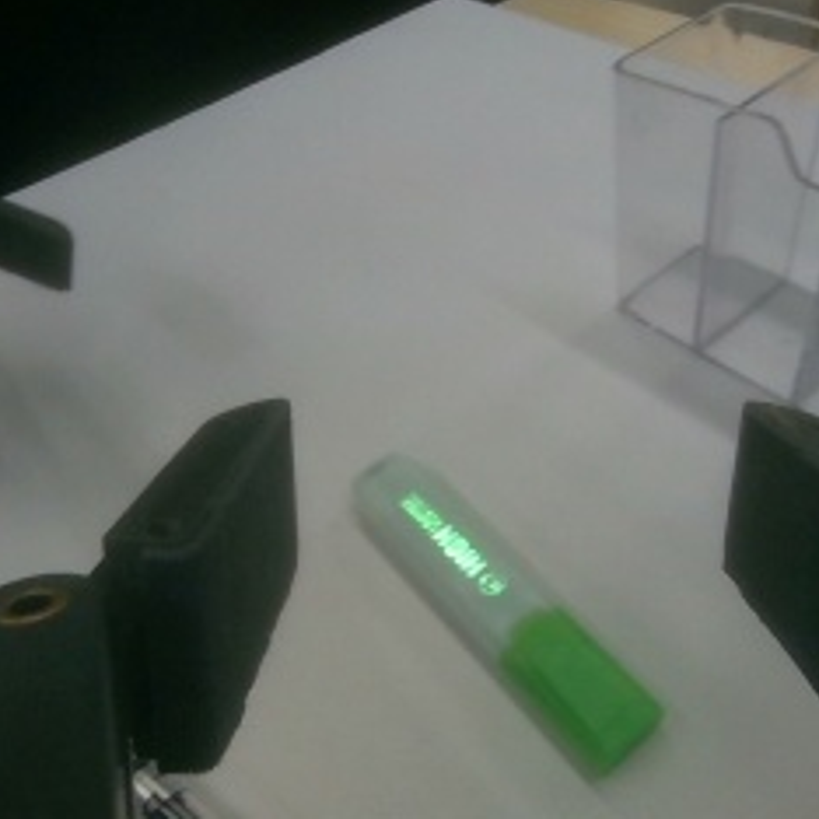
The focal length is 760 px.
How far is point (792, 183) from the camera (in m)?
0.21
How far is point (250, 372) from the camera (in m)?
0.32
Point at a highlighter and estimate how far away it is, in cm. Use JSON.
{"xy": [596, 708], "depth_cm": 19.4}
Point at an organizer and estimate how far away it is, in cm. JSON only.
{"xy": [796, 285], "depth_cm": 23.3}
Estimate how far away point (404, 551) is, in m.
0.24
